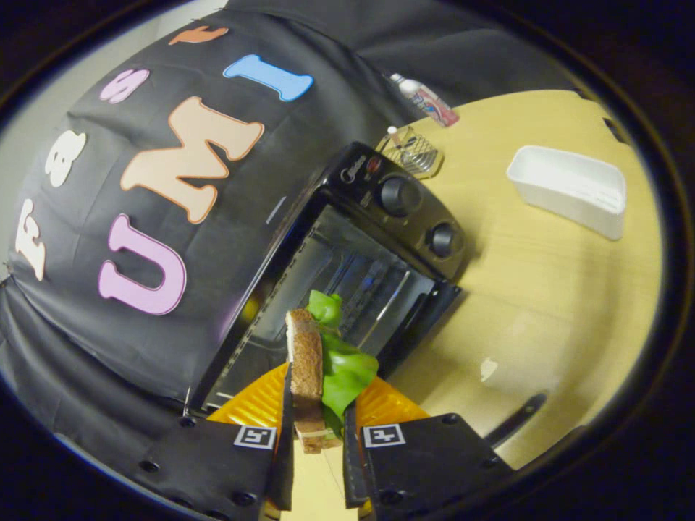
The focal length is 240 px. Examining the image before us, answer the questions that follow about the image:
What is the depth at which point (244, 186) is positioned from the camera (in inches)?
22.78

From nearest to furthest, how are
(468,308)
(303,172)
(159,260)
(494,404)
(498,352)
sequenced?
(494,404) < (498,352) < (468,308) < (159,260) < (303,172)

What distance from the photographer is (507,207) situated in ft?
0.824

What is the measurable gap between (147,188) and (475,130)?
823mm

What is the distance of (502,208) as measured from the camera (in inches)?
10.16

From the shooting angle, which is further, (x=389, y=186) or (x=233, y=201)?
(x=233, y=201)

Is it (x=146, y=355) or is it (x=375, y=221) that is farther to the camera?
(x=146, y=355)

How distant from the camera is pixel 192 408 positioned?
0.134 metres

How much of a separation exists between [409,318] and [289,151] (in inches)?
24.52

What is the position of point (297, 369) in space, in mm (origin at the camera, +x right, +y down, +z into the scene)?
(-23, 61, 102)

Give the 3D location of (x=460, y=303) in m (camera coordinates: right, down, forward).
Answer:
(0.128, 0.053, 0.241)

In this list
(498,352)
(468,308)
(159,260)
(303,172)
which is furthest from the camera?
(303,172)

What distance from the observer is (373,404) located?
88 mm

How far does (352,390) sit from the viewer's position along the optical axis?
9.4cm

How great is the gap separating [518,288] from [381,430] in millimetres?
212

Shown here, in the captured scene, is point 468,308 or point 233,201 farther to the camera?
point 233,201

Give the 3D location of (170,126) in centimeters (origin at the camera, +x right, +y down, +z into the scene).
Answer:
(-48.6, -45.6, 42.7)

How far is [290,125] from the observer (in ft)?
1.970

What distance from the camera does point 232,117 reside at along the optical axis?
1.681 ft

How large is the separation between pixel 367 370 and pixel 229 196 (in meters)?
0.622

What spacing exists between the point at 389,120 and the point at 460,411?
960 mm

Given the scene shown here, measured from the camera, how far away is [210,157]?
0.513 meters

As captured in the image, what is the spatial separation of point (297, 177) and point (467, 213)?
1.649 feet
